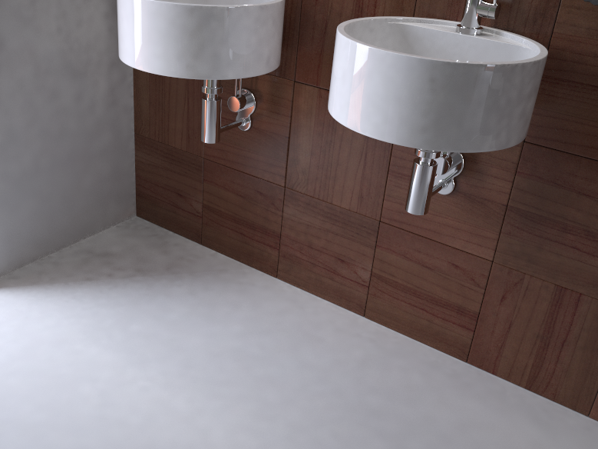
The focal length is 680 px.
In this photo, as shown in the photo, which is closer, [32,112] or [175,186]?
[32,112]

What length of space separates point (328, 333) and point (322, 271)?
0.20 metres

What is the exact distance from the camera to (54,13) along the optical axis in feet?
6.18

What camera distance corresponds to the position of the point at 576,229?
5.18 feet

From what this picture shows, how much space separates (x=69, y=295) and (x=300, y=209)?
0.72 meters

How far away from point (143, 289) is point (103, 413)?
532 millimetres

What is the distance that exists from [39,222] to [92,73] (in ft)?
1.61

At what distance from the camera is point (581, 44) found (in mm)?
1446

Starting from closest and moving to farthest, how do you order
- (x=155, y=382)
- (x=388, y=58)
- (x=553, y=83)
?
(x=388, y=58) < (x=553, y=83) < (x=155, y=382)

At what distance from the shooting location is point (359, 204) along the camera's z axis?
1886 mm

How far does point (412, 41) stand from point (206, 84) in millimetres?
565

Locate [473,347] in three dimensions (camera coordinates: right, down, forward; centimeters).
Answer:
(46, 33, 184)

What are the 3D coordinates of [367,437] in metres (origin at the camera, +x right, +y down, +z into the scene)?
(0.16, 0.49, 1.58)

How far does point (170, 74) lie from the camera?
1.57 m

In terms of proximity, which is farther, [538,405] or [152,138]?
[152,138]

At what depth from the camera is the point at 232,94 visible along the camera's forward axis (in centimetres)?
200

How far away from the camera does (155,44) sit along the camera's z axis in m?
1.55

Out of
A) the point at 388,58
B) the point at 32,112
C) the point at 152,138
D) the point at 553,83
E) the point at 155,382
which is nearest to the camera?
the point at 388,58

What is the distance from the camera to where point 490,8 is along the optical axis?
57.4 inches

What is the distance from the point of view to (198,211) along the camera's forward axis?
2.26m

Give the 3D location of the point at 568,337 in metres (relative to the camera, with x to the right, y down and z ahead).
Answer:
(0.65, 0.27, 1.68)

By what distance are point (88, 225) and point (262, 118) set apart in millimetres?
739

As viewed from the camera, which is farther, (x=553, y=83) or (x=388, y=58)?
(x=553, y=83)
